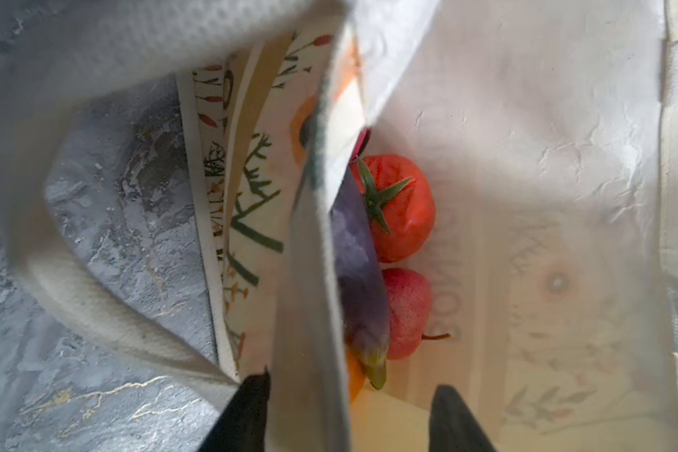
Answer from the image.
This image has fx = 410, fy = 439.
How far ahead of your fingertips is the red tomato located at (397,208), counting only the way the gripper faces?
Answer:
Around 188 mm forward.
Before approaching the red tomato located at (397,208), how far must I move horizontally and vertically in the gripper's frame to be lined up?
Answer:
You'd move 28 mm right and 36 mm down.
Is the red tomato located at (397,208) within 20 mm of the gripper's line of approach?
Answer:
no
